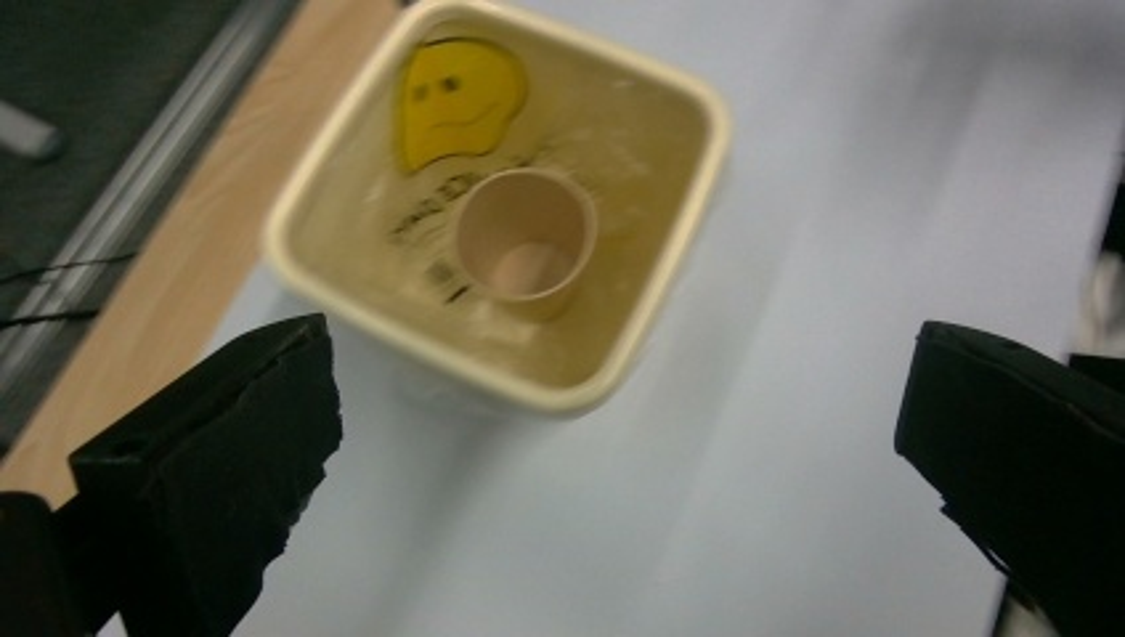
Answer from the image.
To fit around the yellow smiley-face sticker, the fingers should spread 6.5cm.
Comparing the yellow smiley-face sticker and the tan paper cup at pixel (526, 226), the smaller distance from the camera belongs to the yellow smiley-face sticker.
